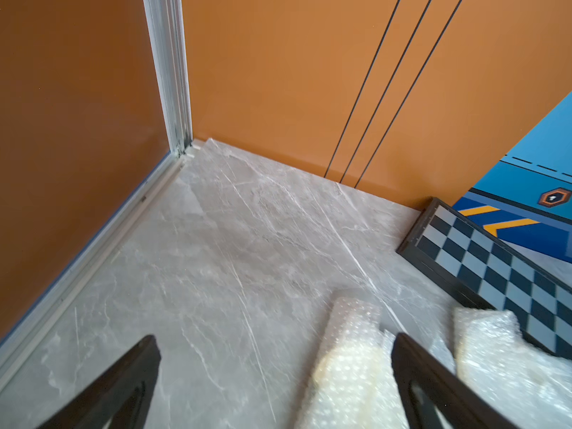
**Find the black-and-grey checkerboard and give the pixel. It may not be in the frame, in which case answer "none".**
(x=498, y=260)

